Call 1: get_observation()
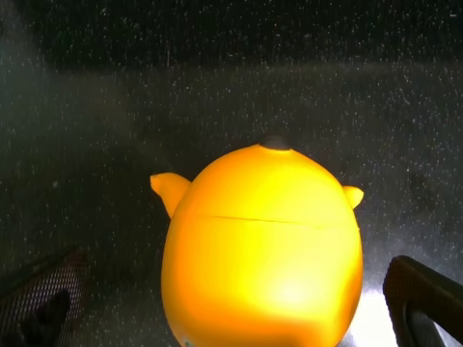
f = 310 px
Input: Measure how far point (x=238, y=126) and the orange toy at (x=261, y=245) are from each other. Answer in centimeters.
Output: About 14.5 cm
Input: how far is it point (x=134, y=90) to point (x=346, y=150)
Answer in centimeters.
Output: About 15.3 cm
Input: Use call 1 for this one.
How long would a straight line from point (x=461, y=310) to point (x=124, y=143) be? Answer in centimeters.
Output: About 20.0 cm
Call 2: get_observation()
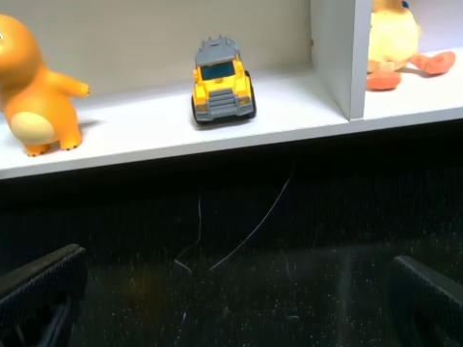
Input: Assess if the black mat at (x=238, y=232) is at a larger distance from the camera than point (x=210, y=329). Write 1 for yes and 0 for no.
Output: 1
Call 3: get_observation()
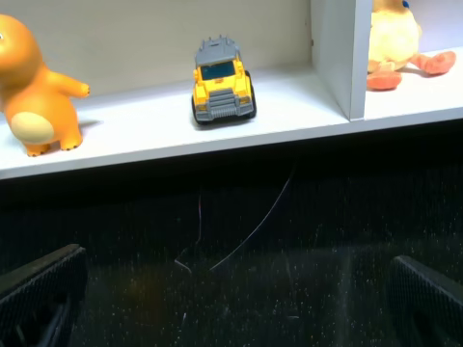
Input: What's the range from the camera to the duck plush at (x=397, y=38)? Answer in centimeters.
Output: About 32.8 cm
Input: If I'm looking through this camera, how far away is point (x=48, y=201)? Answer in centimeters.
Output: About 42.5 cm
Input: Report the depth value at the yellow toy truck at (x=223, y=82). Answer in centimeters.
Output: About 30.5 cm
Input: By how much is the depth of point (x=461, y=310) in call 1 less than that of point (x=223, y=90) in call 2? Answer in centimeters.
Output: 22.4 cm
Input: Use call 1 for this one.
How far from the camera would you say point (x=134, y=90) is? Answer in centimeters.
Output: About 22.3 cm
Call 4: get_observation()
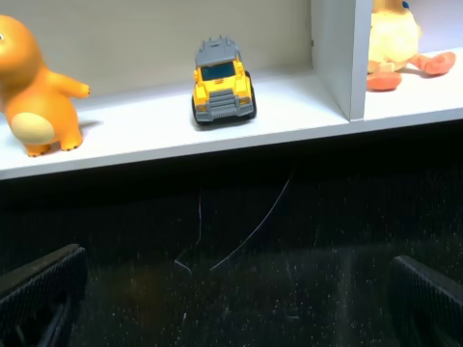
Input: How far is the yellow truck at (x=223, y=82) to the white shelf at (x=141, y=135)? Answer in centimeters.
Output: About 10.5 cm
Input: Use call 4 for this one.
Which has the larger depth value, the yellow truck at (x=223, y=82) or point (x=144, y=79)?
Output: Point (x=144, y=79)
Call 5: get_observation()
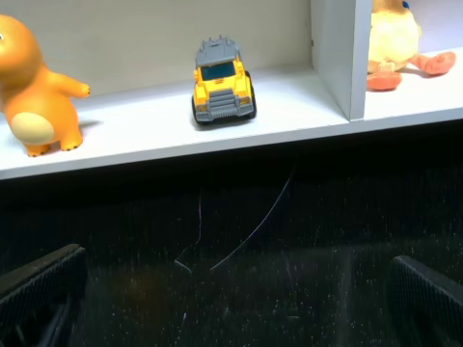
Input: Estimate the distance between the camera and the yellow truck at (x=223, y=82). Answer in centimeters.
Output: About 30.7 cm
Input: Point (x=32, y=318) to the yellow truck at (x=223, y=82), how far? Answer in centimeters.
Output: About 26.8 cm
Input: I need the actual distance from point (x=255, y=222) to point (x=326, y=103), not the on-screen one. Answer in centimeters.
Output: About 14.3 cm
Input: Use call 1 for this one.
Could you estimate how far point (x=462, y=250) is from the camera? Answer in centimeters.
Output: About 19.6 cm
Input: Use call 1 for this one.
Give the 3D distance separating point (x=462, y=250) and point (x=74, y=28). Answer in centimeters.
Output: About 30.8 cm
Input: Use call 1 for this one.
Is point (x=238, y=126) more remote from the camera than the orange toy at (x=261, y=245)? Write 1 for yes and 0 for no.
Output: 1
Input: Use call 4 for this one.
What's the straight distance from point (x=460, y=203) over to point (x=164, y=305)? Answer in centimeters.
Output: About 29.4 cm
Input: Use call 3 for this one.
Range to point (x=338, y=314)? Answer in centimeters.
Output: About 23.4 cm
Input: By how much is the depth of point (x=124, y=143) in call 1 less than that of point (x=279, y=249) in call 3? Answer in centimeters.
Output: 7.8 cm
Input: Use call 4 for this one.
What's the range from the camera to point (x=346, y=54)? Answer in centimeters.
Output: About 27.8 cm
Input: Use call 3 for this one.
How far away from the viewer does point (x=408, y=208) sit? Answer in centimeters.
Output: About 31.1 cm
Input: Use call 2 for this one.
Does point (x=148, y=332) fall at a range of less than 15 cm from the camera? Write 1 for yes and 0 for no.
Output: 0
